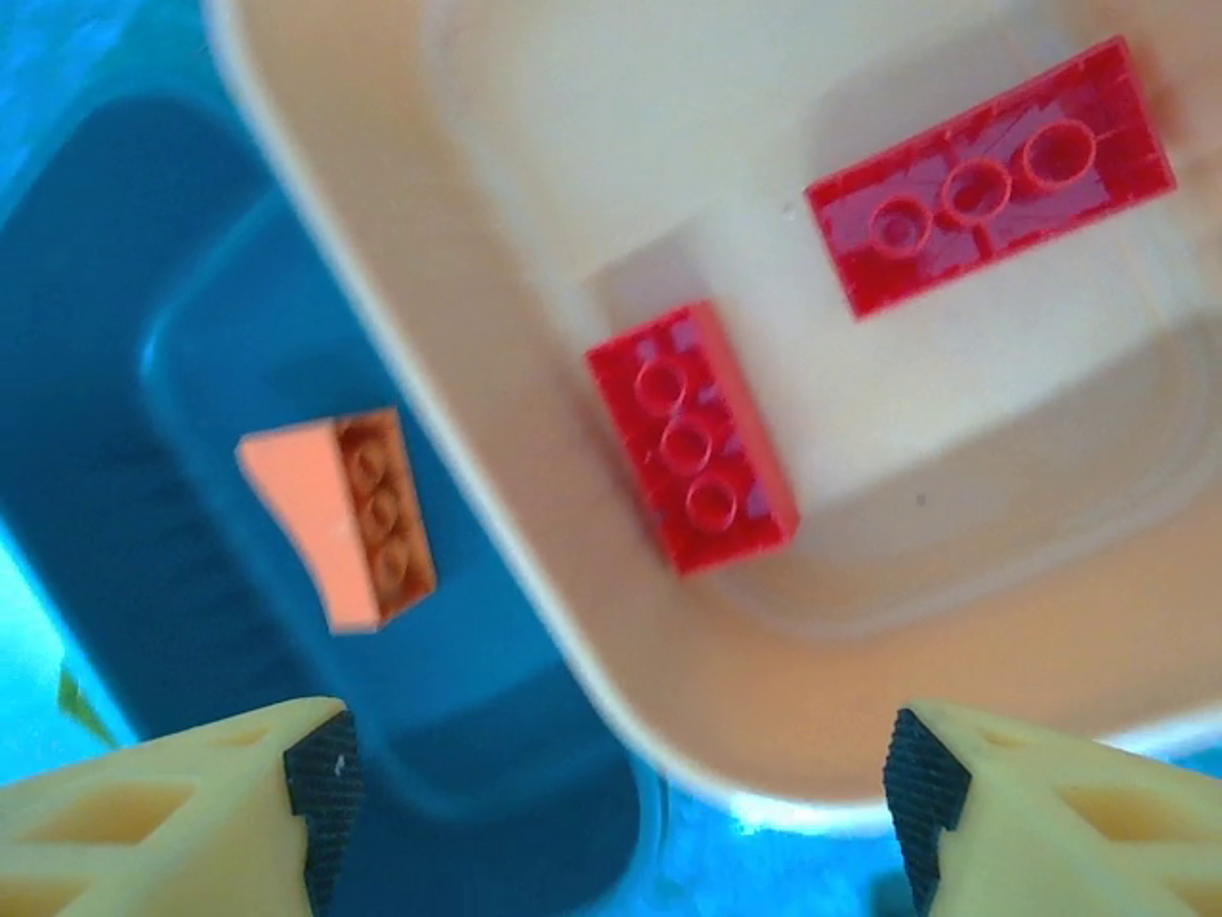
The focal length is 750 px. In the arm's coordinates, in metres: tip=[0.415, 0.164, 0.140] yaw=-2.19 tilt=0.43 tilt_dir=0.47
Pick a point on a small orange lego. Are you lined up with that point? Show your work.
Small orange lego: pixel (333, 478)
Spot straight below the gripper: (776, 499)
Gap right in the picture ≈ -0.127 m
Gap up in the picture ≈ -0.006 m (as if seen from straight overhead; perspective puts the point's pixel above the landing spot)
Picture right, in the arm's axes = (cos(yaw), sin(yaw)) = (cos(-2.19), sin(-2.19)) = (-0.580, -0.814)
Picture up, in the arm's axes = (-sin(yaw), cos(yaw)) = (0.814, -0.580)
Move = gap right × picture right + gap up × picture up = -0.127 × (-0.580, -0.814) + (-0.006) × (0.814, -0.580) = (0.069, 0.107) m
New position = tip + move = (0.415, 0.164) + (0.069, 0.107) = (0.484, 0.271) m
Distance to move = √(0.069² + 0.107²) = 0.127 m
Lined up (within 0.02 m)? 0.127 ≥ 0.02, so no
